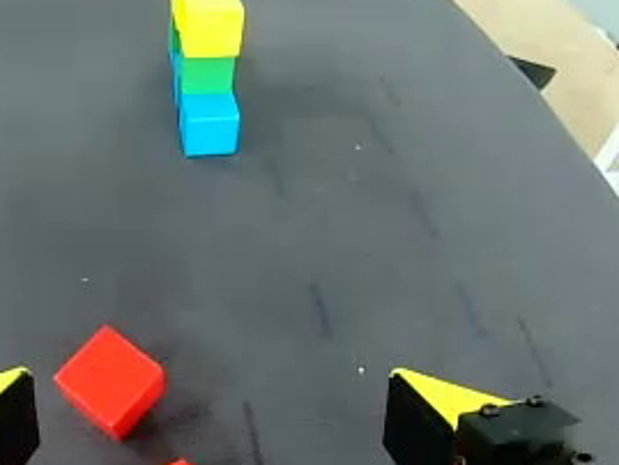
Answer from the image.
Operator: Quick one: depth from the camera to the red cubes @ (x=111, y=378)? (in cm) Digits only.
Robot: 16.1
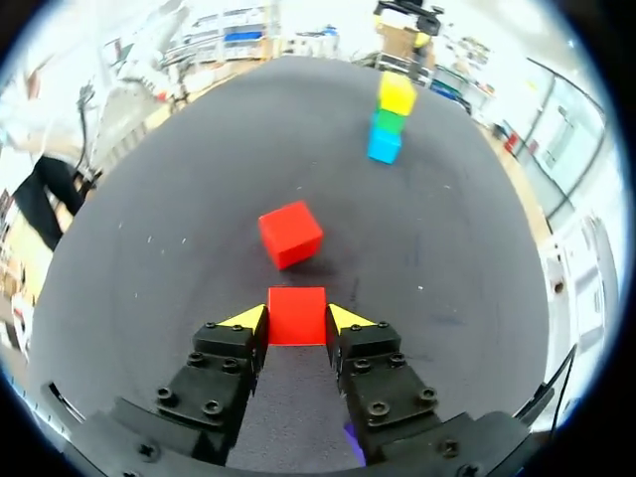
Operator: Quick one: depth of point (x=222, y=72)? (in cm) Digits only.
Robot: 244.3
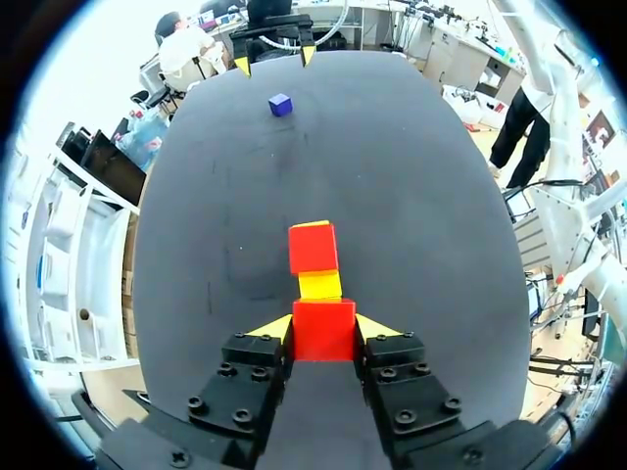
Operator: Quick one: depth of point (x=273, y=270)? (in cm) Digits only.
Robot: 24.9
